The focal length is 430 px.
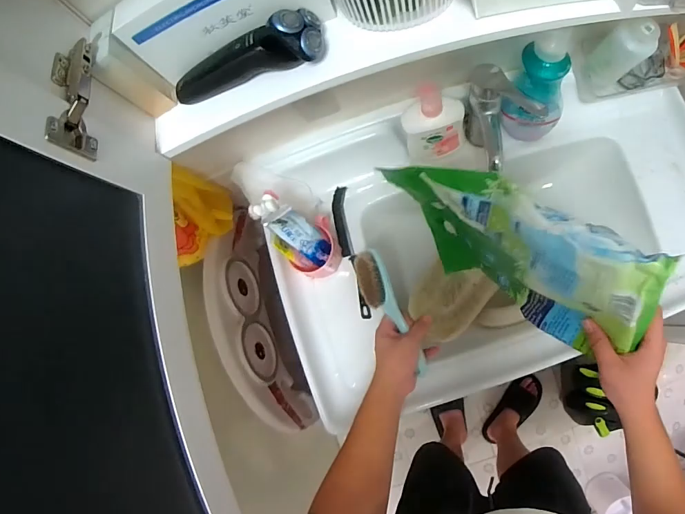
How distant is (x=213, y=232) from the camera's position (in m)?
0.79

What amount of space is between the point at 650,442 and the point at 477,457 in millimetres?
1125

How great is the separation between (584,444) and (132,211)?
5.037ft

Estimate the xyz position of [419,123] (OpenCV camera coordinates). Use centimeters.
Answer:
(10.7, -19.7, 60.2)

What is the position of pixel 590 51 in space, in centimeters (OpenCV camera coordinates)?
(36.5, -32.8, 52.3)

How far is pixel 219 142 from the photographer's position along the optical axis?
68.6 centimetres

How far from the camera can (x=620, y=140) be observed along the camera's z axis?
2.073ft

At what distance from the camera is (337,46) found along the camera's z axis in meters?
0.38

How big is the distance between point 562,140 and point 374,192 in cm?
35.8

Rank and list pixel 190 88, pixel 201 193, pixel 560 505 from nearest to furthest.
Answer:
pixel 190 88, pixel 560 505, pixel 201 193

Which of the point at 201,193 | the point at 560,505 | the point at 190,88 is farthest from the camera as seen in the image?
the point at 201,193

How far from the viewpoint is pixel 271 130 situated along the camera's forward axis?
0.67 metres

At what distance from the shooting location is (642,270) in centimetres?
27.3

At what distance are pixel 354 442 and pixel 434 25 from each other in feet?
1.57

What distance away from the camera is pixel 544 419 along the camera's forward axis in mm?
1308

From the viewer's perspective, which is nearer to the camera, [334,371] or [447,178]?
[447,178]

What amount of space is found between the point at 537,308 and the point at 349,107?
1.346ft

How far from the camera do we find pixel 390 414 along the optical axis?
21.54 inches

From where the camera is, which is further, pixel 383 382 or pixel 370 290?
pixel 370 290

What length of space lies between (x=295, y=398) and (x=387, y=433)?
1.304 ft

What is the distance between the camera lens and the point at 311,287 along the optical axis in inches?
27.97

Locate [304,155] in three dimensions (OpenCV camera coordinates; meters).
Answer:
(-0.068, -0.166, 0.696)
